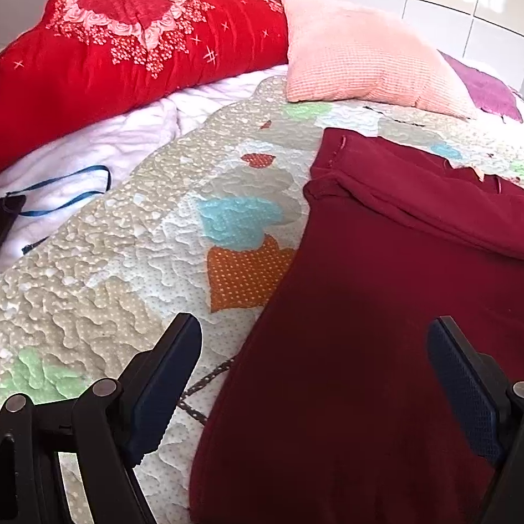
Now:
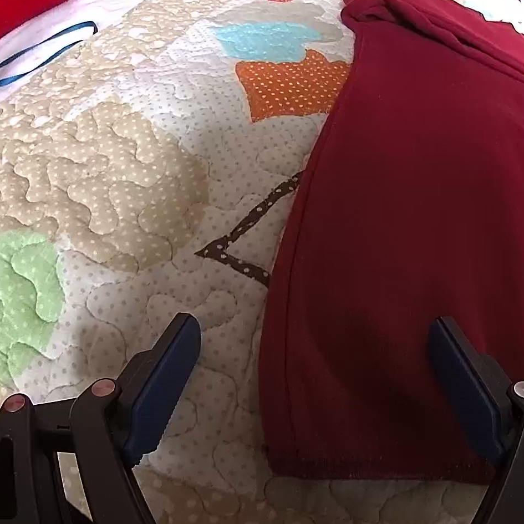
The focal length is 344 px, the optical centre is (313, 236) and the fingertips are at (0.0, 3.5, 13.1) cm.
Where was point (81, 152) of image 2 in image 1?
[98, 317]
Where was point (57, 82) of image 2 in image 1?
[79, 240]
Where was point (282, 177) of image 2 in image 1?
[223, 358]
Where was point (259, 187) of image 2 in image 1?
[208, 364]
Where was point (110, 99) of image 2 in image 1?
[117, 276]
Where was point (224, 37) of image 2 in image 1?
[206, 214]
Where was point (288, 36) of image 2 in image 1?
[255, 216]
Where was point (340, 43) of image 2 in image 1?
[295, 224]
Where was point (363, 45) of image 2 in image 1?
[310, 231]
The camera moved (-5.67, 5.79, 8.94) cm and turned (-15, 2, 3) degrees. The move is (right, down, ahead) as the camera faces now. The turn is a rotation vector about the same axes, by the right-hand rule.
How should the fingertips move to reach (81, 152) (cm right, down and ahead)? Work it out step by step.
In image 1: (98, 317)
Lens distortion: too large to triangulate
Estimated depth ~ 15.0 cm
Right of the camera ~ -12.5 cm
Down from the camera ~ -4.5 cm
Offset = (right, down, depth) - fingertips = (-12.5, -4.5, 15.0) - (0.0, 3.5, 13.1) = (-12.5, -8.0, 1.9) cm
Would closing now pinch that exact spot? no
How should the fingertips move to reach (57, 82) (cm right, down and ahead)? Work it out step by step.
In image 1: (79, 240)
Lens distortion: too large to triangulate
Estimated depth ~ 18.3 cm
Right of the camera ~ -19.0 cm
Down from the camera ~ -11.5 cm
Offset = (right, down, depth) - fingertips = (-19.0, -11.5, 18.3) - (0.0, 3.5, 13.1) = (-19.0, -15.0, 5.2) cm
Would closing now pinch that exact spot? no
